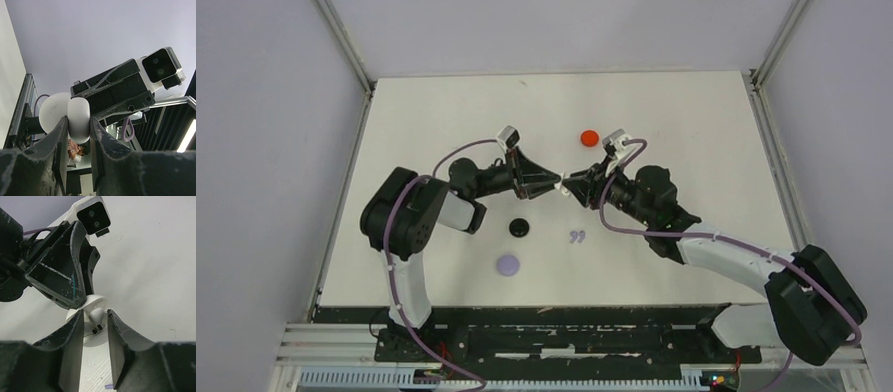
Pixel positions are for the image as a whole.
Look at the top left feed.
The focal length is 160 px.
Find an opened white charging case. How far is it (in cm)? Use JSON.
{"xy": [78, 119], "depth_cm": 13.7}
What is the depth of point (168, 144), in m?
3.056
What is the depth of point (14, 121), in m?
0.481
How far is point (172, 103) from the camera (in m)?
0.998
